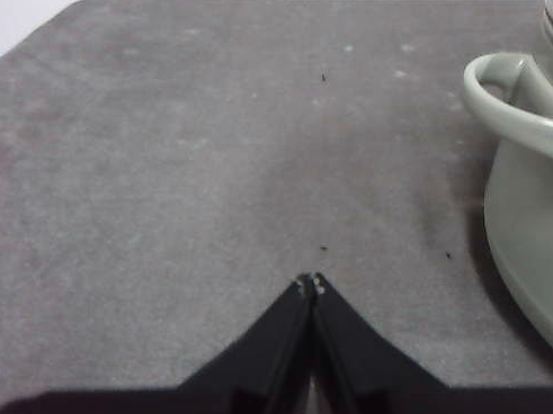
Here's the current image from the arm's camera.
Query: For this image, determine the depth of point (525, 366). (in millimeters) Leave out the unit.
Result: 239
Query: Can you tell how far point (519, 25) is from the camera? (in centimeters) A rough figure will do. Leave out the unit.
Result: 60
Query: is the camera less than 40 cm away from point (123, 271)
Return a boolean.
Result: True
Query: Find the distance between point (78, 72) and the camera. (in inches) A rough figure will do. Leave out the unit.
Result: 21
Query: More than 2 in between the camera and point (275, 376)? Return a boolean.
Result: True
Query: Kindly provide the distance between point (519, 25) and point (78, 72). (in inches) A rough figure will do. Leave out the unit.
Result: 20
